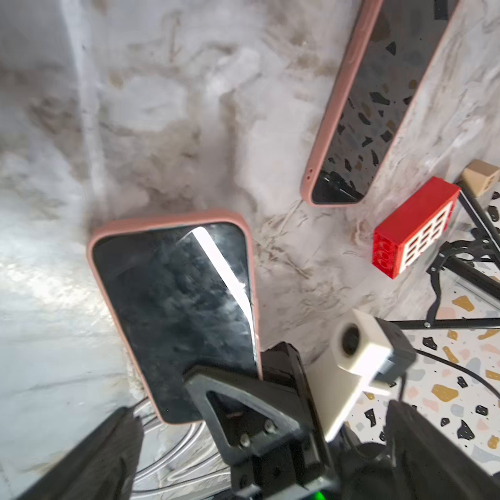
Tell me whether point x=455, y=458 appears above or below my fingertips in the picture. below
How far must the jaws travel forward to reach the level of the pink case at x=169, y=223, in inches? about 2.0in
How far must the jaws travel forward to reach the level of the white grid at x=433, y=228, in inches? about 9.2in
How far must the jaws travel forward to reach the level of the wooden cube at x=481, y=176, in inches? about 11.6in
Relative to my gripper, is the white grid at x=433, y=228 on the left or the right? right
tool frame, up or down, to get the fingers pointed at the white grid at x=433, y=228 down
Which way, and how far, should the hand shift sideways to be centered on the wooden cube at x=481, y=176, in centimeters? right 27.3cm
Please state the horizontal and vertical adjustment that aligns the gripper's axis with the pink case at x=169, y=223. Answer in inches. left 1.6in, then up 1.9in
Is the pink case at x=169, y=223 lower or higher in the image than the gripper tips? higher
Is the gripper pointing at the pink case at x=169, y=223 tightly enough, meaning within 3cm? no
